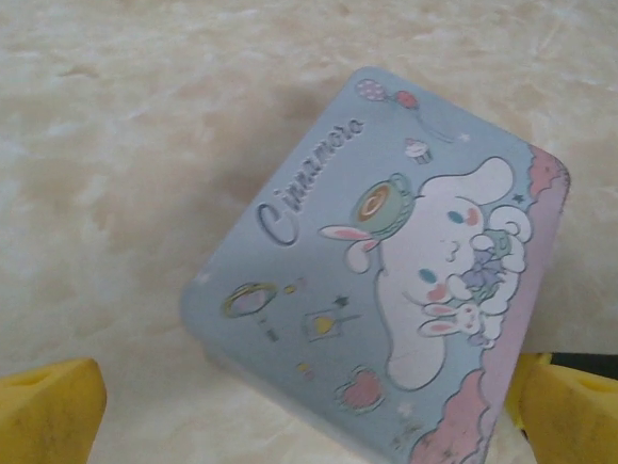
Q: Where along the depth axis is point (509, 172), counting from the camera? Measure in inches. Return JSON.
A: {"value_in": 8.3}
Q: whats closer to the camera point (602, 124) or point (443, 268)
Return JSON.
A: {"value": "point (443, 268)"}
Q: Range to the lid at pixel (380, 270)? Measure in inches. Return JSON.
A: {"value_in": 7.0}
